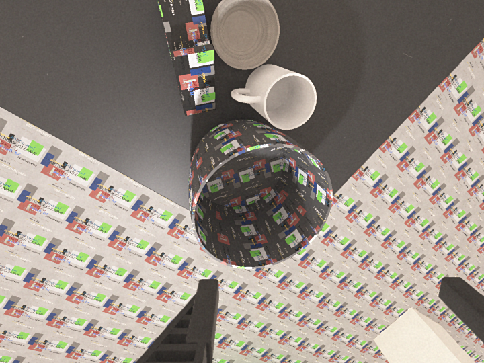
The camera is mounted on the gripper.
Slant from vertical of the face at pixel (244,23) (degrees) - 90°
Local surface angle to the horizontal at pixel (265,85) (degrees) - 90°
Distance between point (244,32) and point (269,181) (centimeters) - 28.0 cm
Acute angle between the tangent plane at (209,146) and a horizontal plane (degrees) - 86°
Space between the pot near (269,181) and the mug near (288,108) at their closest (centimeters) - 0.6 cm
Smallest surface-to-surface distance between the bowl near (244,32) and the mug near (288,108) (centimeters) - 1.0 cm
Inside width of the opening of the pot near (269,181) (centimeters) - 20.9 cm
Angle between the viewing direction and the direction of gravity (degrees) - 31°
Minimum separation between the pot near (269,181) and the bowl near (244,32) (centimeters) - 8.3 cm
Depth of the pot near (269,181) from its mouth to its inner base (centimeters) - 16.3 cm
